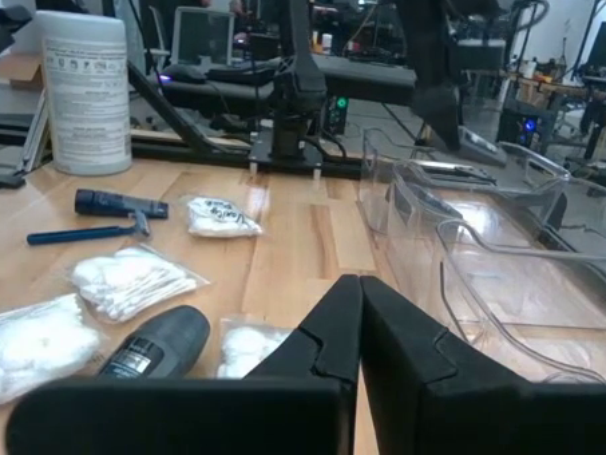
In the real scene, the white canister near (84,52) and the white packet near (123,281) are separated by 0.36m, point to point.
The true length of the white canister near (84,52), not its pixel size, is 0.21m.
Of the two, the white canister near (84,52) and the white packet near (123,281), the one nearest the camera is the white packet.
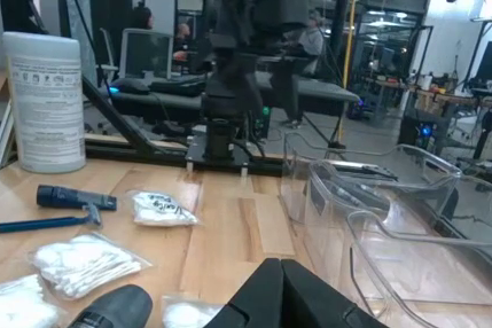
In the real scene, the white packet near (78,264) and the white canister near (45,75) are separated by 0.35m, point to point.
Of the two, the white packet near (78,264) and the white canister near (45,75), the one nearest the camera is the white packet.
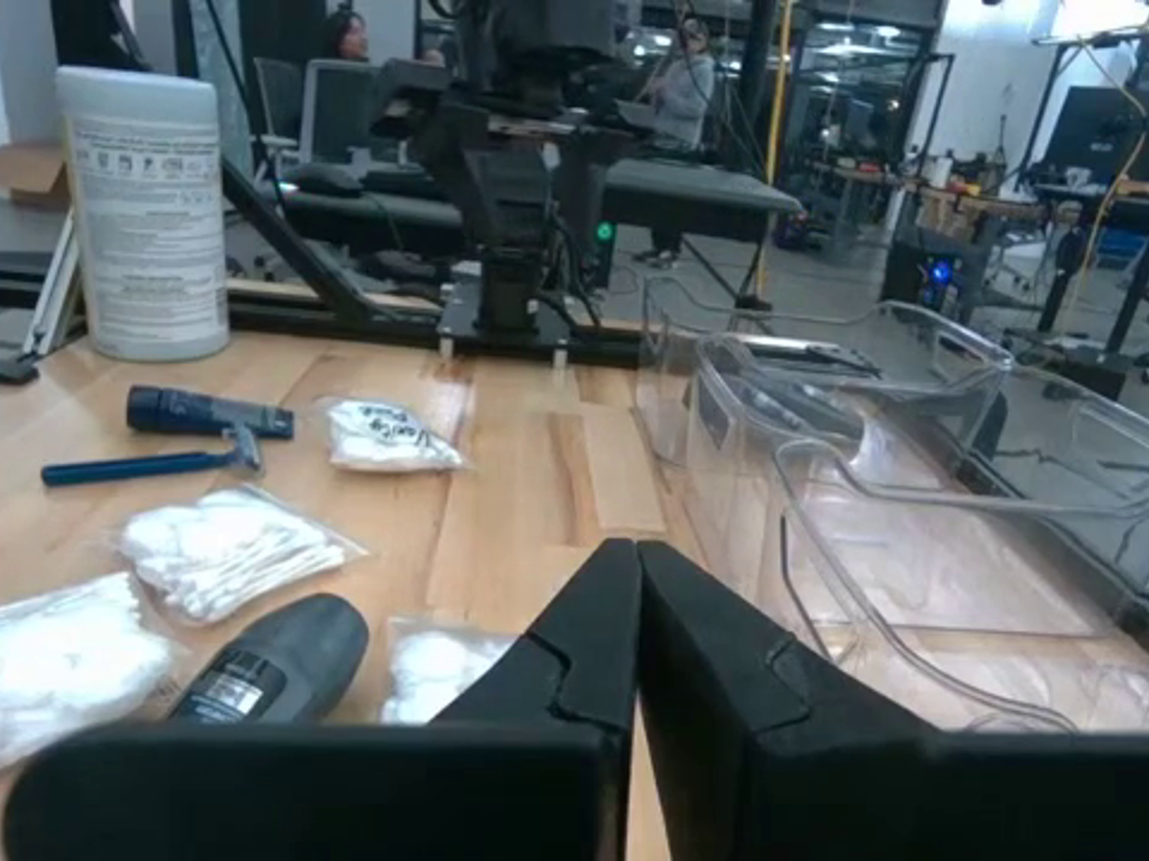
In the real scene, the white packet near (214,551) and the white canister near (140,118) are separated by 0.36m, point to point.
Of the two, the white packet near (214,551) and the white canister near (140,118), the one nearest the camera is the white packet.
